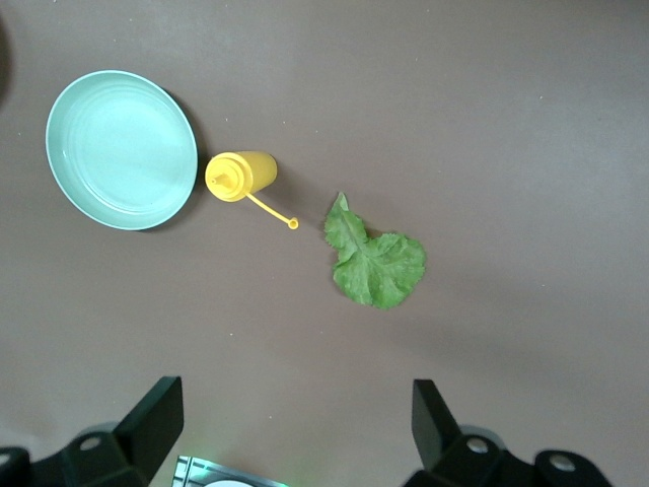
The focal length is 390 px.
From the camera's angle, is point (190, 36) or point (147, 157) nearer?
point (190, 36)

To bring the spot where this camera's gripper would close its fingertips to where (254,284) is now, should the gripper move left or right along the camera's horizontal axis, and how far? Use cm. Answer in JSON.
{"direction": "left", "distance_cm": 9.4}

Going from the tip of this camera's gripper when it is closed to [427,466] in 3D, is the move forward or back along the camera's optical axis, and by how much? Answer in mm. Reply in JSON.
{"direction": "back", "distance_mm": 39}

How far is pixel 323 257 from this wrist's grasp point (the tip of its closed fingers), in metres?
0.382

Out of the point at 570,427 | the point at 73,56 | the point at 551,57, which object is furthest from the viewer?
the point at 570,427

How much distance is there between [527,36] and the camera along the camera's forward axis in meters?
0.459

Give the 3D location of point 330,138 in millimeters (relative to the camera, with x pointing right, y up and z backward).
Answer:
(4, 137, -502)

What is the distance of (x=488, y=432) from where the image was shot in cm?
59.9

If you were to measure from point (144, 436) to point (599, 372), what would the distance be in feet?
2.115

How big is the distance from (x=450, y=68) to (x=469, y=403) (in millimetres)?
471

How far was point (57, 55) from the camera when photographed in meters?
0.497

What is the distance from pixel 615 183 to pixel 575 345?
23.0 cm

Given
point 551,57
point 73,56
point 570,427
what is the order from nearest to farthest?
point 551,57, point 73,56, point 570,427

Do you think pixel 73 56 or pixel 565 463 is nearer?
pixel 565 463

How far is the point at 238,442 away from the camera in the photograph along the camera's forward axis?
0.633 m

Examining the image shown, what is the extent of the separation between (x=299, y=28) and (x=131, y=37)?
0.695ft

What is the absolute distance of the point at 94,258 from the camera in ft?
1.855

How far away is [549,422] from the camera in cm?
58.8

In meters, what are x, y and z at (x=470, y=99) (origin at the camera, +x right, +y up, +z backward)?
(0.176, 0.179, -0.481)

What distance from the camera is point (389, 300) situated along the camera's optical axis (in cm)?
54.2

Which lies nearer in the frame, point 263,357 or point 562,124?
point 562,124

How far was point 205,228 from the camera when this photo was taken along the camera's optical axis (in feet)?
1.782

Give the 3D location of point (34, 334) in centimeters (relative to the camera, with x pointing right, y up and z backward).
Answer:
(-45.4, -13.8, -60.4)

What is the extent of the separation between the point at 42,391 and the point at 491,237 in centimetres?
73.2

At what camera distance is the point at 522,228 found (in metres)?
0.517

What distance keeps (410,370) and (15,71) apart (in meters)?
0.673

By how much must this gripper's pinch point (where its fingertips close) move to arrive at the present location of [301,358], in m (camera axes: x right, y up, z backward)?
(-0.027, -0.110, -0.423)
